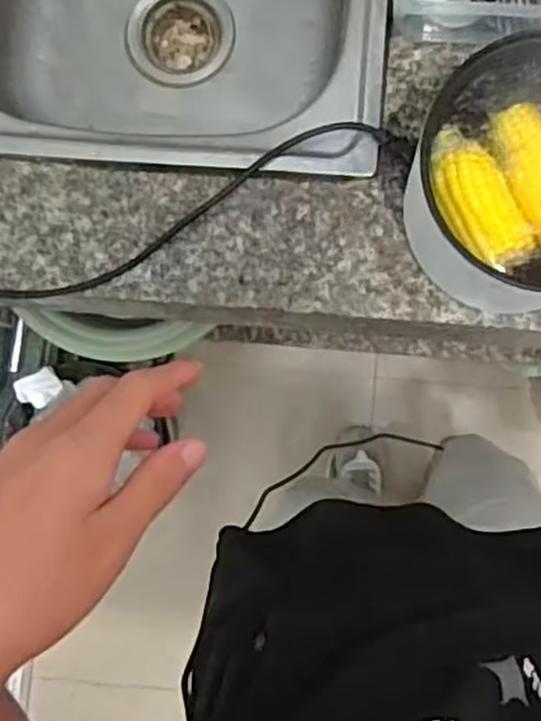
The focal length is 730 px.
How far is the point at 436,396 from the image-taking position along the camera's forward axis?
133.6 cm

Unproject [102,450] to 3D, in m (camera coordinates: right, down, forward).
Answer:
(-0.066, 0.035, 0.294)

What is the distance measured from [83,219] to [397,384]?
2.831 feet

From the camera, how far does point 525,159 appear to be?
1.562 feet

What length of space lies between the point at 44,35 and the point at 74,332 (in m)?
0.318

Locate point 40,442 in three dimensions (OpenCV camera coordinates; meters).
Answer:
(-0.089, 0.031, 0.291)

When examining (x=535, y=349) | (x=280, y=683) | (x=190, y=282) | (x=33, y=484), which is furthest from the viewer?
(x=535, y=349)

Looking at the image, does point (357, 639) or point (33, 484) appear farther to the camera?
point (357, 639)

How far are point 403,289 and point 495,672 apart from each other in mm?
334

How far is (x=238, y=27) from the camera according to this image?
2.458ft

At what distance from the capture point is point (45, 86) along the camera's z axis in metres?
0.742

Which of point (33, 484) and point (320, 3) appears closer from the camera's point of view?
point (33, 484)

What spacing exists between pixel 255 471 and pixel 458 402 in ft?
1.752

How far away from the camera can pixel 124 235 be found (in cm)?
60.5

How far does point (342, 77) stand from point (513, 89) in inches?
6.53

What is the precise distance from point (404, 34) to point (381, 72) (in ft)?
0.124

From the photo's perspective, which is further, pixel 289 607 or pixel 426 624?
pixel 289 607

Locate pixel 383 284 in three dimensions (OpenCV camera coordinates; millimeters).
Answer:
(91, -61, 585)

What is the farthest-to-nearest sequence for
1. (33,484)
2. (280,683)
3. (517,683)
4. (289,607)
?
(289,607)
(280,683)
(517,683)
(33,484)

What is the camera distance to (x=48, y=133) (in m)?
0.622

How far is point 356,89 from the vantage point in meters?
0.593

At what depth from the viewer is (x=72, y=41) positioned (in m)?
0.756

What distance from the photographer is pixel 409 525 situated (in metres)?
0.513
